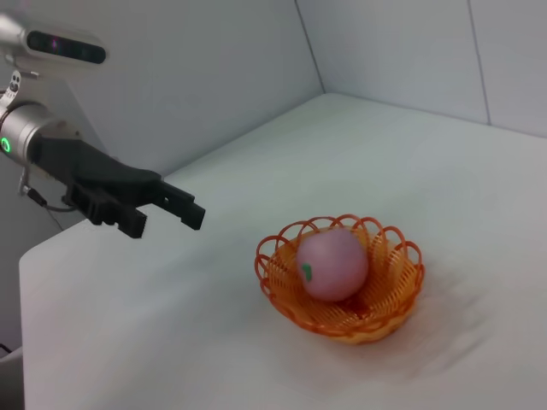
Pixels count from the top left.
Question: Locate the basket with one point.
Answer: (402, 283)

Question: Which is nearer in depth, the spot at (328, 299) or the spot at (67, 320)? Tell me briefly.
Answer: the spot at (328, 299)

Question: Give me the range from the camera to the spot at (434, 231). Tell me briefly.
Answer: Estimated at 56.4 centimetres.

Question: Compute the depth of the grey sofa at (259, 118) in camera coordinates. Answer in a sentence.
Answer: I can't answer that: there isn't a grey sofa in the photo.

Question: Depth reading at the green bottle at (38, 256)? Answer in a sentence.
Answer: I can't tell, because I don't see any green bottle.

